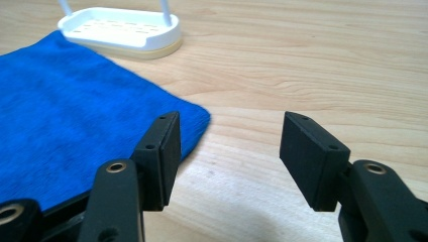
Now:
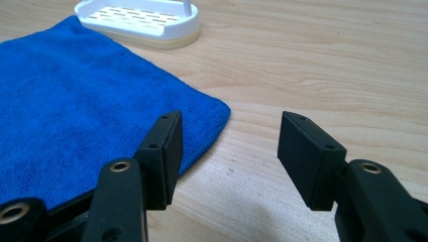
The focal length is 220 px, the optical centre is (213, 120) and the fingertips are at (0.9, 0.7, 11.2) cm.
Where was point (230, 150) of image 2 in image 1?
[210, 153]
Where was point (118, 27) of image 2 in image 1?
[102, 40]
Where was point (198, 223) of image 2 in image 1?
[179, 225]
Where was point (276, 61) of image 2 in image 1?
[254, 65]
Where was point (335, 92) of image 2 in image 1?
[310, 92]
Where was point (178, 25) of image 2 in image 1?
[160, 35]
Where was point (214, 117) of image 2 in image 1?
[194, 123]
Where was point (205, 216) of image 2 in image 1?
[186, 217]
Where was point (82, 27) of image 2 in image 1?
[66, 42]
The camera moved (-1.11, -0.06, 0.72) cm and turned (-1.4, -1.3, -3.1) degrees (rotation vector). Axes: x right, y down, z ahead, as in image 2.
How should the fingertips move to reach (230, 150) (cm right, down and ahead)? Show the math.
Match in image 1: (210, 153)
Lens distortion: small
With the camera's turn undone = (210, 153) rotated by (1.4, 1.3, 3.1) degrees = (213, 147)
Disparity in x = 213 - 230 = -17 px
Pixels from centre = 213 - 213 = 0 px
Depth = (focal length × move right - pixels from centre × move ahead) / disparity = (220 × (-1.11) - 0 × 0.72) / (-17) = (-244.2 - 0) / (-17) = -244.2 / (-17) = 14.4 cm
Right of the camera = (x - centre x) × depth / focal length = (230 - 213) × 14.4 / 220 = 1.1 cm
Down from the camera = (y - centre y) × depth / focal length = (150 - 120) × 14.4 / 220 = 2.0 cm
Offset = (right, down, depth) - fingertips = (1.1, 2.0, 14.4) - (0.9, 0.7, 11.2) = (0.2, 1.3, 3.2) cm
Between the fingers? no
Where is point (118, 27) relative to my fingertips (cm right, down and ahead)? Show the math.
Match in image 1: (102, 40)
Lens distortion: small
With the camera's turn undone = (102, 40) rotated by (1.4, 1.3, 3.1) degrees = (112, 29)
Disparity in x = 112 - 118 = -6 px, too small to triangulate
Depth by eye ≈ 24.7 cm
Right of the camera ≈ -10.8 cm
Down from the camera ≈ -10.6 cm
Offset = (right, down, depth) - fingertips = (-10.8, -10.6, 24.7) - (0.9, 0.7, 11.2) = (-11.7, -11.3, 13.5) cm
Between the fingers? no
